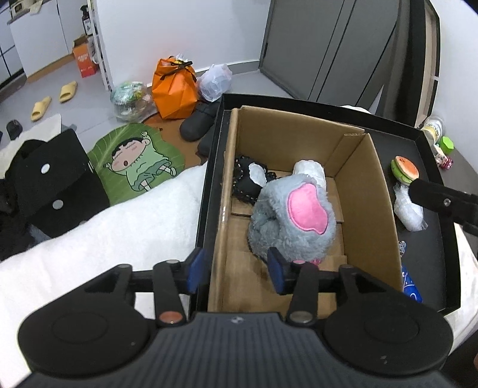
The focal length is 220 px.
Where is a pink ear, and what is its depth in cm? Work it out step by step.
Position in the image: (296, 221)
Edges: (296, 188), (315, 232)
Apparent size = √((315 - 296)² + (232 - 188)²) = 48 px
Real size ≈ 4.2 cm
Depth = focal length × real size / apparent size = 220 × 4.2 / 48 = 19.2 cm
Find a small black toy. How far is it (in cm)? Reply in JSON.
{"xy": [248, 179], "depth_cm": 24.5}
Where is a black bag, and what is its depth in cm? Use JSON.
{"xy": [57, 176], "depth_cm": 50.9}
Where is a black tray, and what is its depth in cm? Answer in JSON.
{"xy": [329, 107], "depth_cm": 33.0}
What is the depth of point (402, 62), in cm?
32.2
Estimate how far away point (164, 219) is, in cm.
24.5
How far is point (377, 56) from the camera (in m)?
0.636
